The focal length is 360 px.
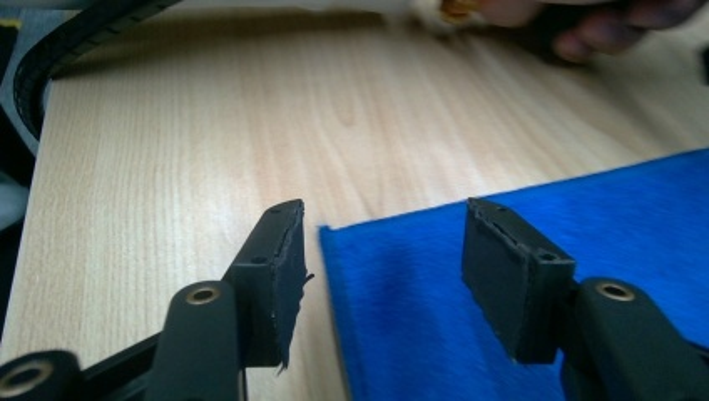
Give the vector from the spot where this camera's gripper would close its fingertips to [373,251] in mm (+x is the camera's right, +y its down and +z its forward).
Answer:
(-2, 12, 22)

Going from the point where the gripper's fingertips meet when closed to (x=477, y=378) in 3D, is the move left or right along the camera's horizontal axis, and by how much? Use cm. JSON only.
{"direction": "right", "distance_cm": 2.5}

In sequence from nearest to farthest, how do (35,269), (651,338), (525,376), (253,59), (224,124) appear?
(651,338) → (525,376) → (35,269) → (224,124) → (253,59)

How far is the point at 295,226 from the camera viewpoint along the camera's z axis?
0.086 m

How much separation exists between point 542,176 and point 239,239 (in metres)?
0.128

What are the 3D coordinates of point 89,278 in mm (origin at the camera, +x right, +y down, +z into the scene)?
(-90, 27, 123)

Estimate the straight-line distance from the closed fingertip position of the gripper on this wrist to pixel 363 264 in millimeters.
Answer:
26

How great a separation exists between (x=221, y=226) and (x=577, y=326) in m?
0.115

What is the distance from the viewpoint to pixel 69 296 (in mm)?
119

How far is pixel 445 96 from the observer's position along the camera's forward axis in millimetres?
178

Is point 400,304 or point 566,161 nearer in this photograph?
point 400,304

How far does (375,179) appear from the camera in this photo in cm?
15.0

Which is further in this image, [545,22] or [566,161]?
[545,22]

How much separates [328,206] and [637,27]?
167mm

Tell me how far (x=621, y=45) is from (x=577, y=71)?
0.022 m

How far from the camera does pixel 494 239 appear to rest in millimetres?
80

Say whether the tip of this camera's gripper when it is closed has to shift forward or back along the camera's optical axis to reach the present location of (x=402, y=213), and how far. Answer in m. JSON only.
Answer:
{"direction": "forward", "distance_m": 0.031}

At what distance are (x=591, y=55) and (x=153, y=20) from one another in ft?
0.758

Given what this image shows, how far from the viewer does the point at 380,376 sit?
0.113 m

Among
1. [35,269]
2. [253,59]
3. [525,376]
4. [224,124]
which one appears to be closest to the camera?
[525,376]

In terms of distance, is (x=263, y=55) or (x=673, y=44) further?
(x=673, y=44)

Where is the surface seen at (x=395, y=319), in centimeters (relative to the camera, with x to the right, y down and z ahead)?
(1.4, 4.0, 12.2)

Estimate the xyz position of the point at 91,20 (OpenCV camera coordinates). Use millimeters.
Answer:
(-117, -80, 161)

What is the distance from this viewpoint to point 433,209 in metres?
0.145

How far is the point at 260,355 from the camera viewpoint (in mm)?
70

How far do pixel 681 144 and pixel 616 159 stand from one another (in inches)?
1.49

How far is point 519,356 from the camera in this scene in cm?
7.1
